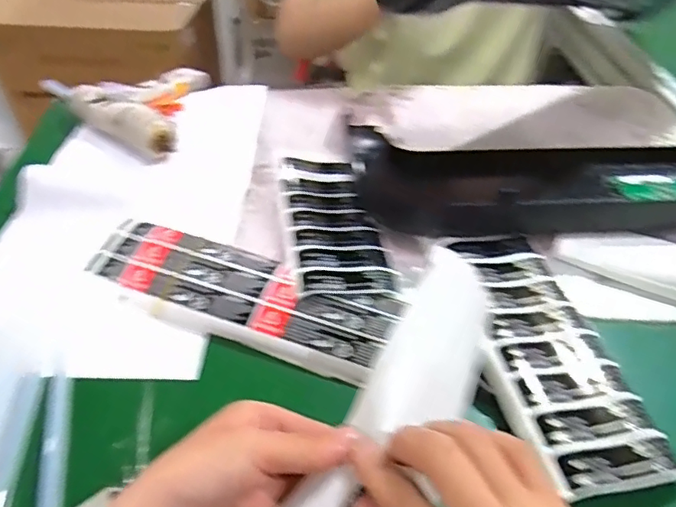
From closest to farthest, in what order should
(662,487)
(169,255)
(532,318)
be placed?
1. (662,487)
2. (532,318)
3. (169,255)

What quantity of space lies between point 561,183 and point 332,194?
26.8cm

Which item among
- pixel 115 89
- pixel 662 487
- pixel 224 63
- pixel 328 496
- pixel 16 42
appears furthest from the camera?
pixel 224 63

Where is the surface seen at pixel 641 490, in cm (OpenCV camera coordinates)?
(18.4, 14.3, 34.4)

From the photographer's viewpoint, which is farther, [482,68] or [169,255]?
[482,68]

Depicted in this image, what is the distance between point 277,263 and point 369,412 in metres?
0.204

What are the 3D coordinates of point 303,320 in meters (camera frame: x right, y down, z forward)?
(-0.026, 0.051, 0.431)

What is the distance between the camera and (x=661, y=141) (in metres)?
0.657

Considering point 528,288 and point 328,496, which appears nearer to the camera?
point 328,496

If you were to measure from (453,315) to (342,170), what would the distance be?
295mm

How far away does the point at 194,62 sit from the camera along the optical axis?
1.886 m

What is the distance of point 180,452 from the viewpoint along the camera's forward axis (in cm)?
26.6

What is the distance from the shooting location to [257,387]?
415 mm

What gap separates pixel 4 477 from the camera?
35.8 centimetres

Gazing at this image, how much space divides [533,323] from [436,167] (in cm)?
24.8

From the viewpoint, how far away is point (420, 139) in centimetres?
65.2

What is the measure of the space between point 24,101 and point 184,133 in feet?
3.864

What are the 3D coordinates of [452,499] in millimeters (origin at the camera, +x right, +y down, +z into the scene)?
(46, 98, 227)

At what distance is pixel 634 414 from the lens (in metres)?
0.376

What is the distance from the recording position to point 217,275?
0.460 meters

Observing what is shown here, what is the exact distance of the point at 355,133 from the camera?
2.015 feet

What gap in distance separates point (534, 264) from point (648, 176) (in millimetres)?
202

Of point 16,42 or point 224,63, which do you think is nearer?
point 16,42
